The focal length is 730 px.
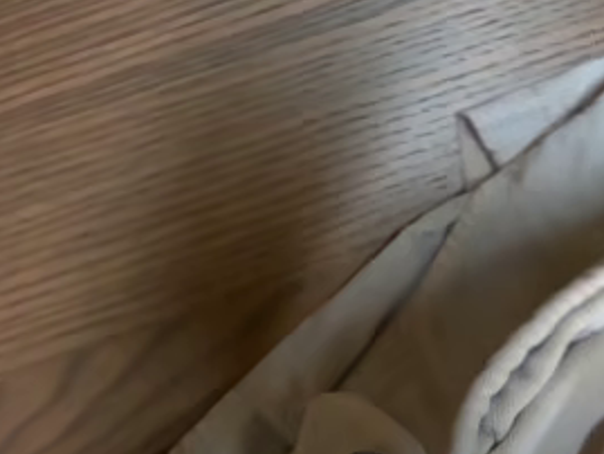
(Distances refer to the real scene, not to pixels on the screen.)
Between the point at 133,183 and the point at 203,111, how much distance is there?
0.037 metres

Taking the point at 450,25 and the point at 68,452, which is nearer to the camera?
the point at 450,25

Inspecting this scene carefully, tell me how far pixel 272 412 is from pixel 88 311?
78mm

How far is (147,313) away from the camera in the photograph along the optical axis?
0.289 metres

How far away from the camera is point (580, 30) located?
262 millimetres

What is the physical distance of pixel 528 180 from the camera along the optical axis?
0.868 ft

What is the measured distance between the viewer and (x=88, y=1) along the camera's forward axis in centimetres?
28.1

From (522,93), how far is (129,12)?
0.478 ft

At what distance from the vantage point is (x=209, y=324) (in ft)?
0.941

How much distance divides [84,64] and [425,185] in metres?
0.130

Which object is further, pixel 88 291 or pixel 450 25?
pixel 88 291

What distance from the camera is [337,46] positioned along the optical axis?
10.73 inches

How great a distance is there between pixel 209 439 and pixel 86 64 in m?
0.145

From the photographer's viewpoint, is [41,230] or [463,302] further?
[41,230]

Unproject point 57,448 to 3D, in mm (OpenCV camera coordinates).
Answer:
(-90, 84, 297)

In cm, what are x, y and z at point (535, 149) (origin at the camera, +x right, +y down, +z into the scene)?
(8.8, -2.9, 26.5)

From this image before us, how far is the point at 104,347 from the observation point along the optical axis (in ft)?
0.956

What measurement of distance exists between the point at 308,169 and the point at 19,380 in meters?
0.134

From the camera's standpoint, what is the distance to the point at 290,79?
27.5cm

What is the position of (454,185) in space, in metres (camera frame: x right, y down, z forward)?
(0.058, -0.016, 0.272)

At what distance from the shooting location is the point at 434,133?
27.1 cm
